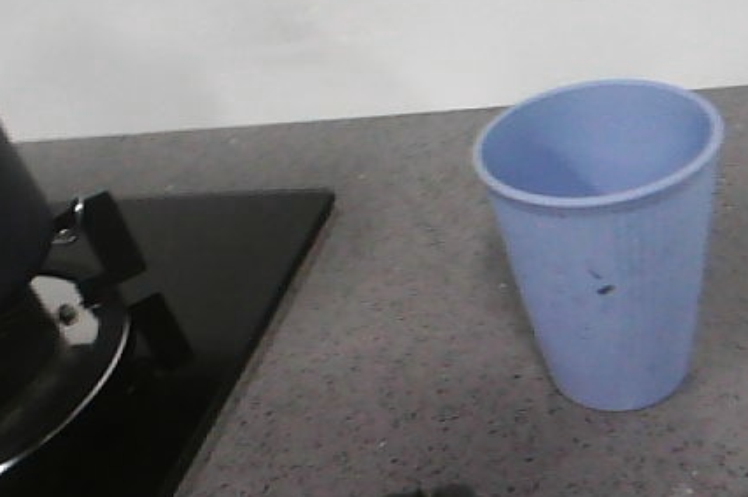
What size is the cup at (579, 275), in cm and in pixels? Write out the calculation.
Actual span ≈ 12.1 cm
Edge pixels: (562, 393), (607, 81)
Span in pixels = √((607 - 562)² + (393 - 81)²) = 315 px
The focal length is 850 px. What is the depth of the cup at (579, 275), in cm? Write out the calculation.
Depth = focal length · actual span / span in pixels = 850 · 12.1 / 315 = 32.7 cm
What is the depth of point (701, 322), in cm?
37.0
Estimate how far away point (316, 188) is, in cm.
52.8
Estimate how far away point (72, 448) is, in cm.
37.6
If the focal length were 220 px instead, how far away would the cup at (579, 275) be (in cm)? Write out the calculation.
Depth = focal length · actual span / span in pixels = 220 · 12.1 / 315 = 8.5 cm
